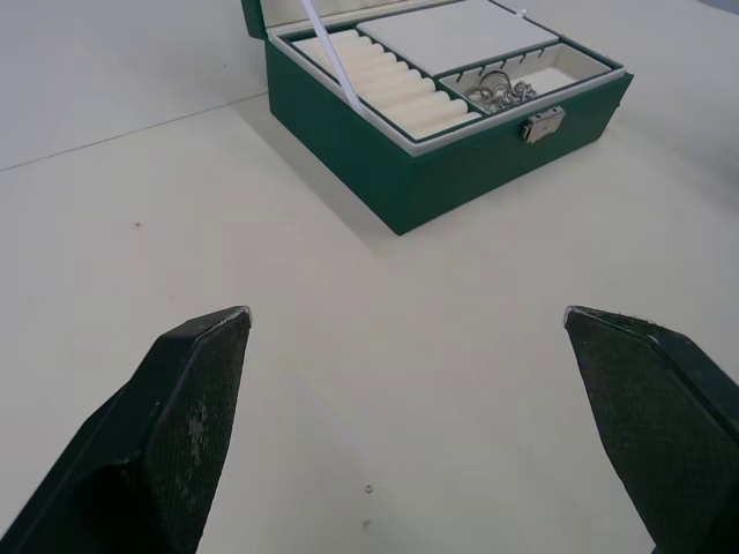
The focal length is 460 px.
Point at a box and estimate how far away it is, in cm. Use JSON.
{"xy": [411, 173], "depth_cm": 25.2}
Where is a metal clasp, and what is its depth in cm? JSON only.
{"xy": [543, 124], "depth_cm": 29.3}
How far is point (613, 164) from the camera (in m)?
0.359
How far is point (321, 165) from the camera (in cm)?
32.5
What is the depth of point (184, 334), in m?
0.076
